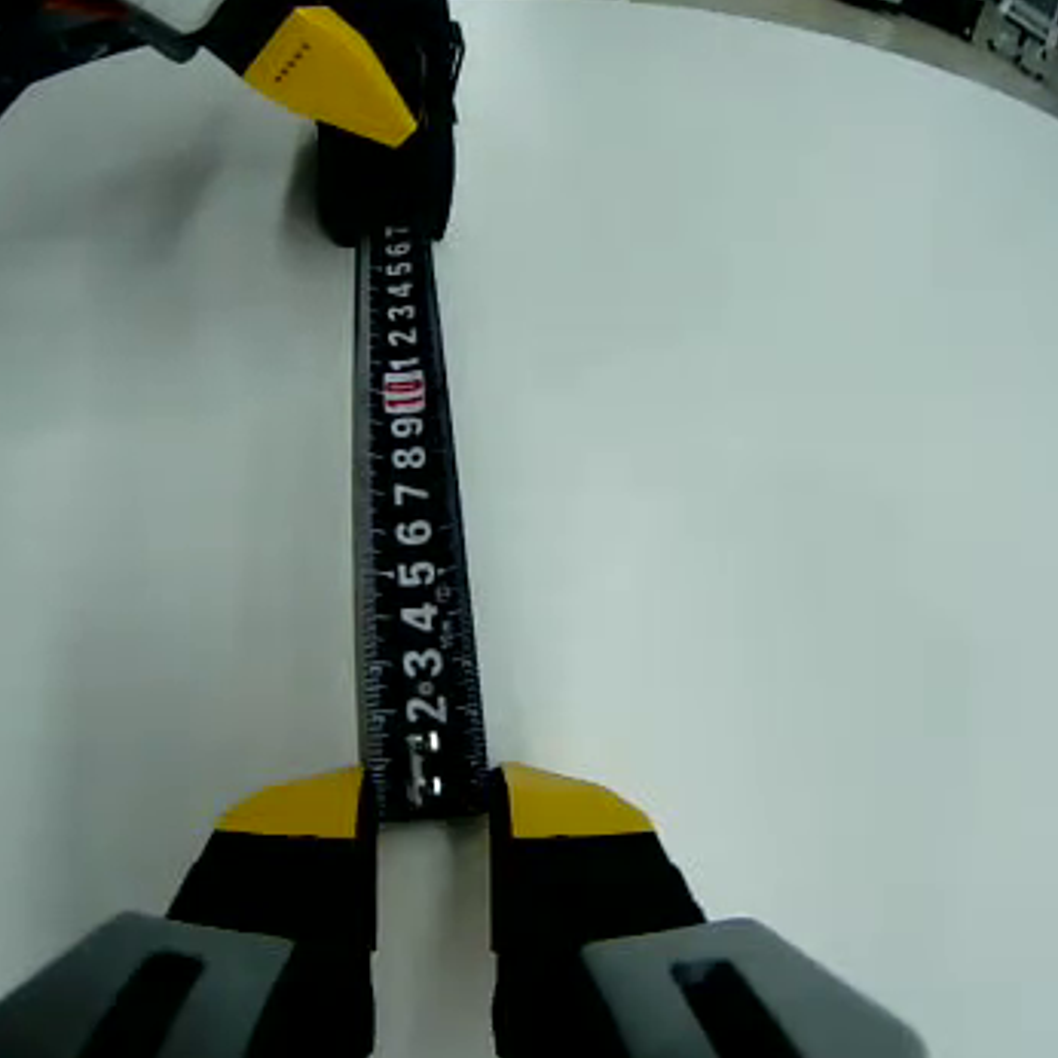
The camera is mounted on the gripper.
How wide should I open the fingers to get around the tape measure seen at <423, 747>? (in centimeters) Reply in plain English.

The estimated width of the tape measure seen at <423, 747> is 2.2 cm.

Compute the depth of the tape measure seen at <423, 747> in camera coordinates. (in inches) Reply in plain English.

From the lens, the tape measure seen at <423, 747> is about 4.4 in away.

